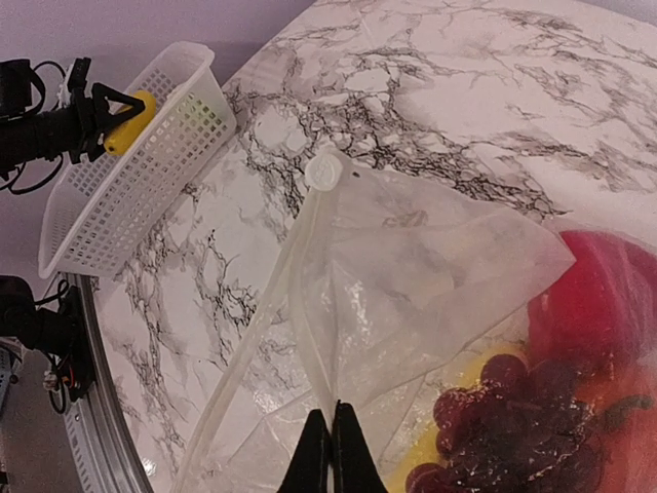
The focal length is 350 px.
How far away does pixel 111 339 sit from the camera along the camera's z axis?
38.6 centimetres

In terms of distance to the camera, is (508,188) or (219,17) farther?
(219,17)

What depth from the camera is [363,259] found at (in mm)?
271

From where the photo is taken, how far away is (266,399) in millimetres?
256

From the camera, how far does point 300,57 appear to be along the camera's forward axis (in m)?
0.445

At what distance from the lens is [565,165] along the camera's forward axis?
217mm

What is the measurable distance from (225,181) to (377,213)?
7.82 inches

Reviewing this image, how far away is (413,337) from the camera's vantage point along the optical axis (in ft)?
0.784

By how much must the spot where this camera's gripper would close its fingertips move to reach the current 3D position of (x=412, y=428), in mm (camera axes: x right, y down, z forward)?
(60, 72, 116)

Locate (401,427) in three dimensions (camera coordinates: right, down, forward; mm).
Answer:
(55, 124, 213)

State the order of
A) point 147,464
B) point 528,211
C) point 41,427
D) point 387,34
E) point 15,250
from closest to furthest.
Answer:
point 528,211 → point 147,464 → point 387,34 → point 41,427 → point 15,250

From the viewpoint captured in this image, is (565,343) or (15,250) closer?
(565,343)

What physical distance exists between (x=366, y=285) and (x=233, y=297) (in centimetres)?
12.6

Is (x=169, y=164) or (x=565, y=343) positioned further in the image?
(x=169, y=164)

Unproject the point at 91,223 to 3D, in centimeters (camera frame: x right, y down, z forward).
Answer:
(-26.4, -2.3, 35.1)

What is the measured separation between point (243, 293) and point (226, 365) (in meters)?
0.066

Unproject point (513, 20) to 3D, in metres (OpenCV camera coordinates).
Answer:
(0.214, -0.247, 0.296)

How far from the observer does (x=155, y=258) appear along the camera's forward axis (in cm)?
40.3

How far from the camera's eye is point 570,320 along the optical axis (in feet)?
0.588

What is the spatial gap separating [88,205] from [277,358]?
26.4 cm

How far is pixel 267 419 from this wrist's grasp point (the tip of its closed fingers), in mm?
181

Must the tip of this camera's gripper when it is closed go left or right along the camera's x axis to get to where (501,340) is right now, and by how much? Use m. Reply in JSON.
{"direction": "right", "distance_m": 0.118}

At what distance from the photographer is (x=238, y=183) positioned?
0.382 metres

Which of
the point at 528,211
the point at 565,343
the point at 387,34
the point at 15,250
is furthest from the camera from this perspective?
the point at 15,250

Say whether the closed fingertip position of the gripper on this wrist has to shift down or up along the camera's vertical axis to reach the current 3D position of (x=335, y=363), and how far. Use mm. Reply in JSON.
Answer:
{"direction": "down", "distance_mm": 36}

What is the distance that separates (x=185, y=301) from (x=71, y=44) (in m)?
0.458

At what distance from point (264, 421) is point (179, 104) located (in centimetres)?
32.0
